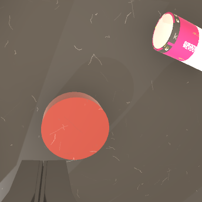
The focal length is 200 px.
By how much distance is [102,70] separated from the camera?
0.547ft

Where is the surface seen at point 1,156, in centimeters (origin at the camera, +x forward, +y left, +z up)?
(16.9, 9.0, -5.3)

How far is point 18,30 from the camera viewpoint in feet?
0.474

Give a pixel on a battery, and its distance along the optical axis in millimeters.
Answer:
(189, 44), 142 millimeters

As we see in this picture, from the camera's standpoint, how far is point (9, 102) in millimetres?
158

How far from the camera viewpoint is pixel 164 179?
0.213 meters

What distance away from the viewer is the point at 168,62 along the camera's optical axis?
17.7cm

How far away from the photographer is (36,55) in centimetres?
15.3

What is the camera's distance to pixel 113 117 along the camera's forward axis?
0.180 m

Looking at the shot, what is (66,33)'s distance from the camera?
0.502 feet

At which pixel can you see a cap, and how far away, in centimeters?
(74, 126), 15.5 centimeters
